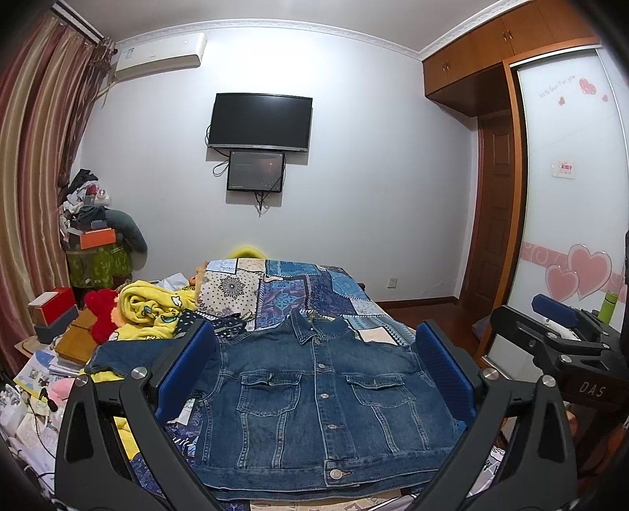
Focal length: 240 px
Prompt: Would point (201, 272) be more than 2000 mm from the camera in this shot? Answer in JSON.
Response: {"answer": false}

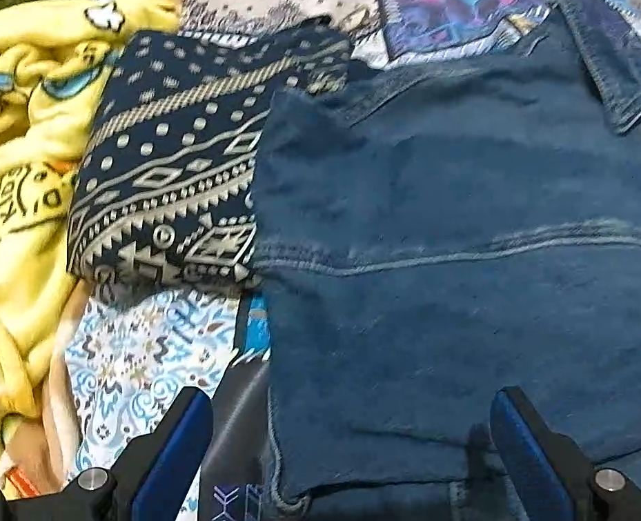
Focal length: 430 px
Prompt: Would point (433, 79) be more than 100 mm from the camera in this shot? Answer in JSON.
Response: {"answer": true}

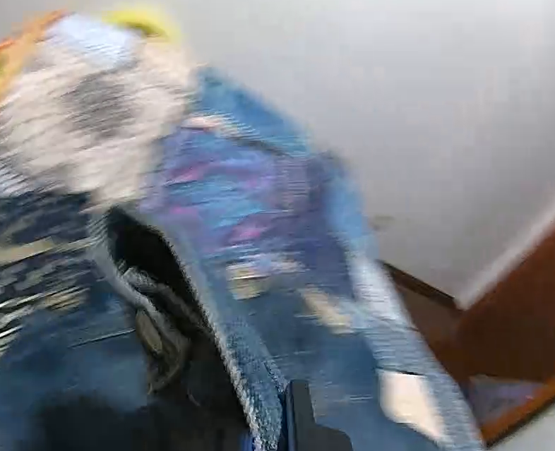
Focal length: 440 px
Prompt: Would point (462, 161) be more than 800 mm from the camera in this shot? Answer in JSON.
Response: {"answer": true}

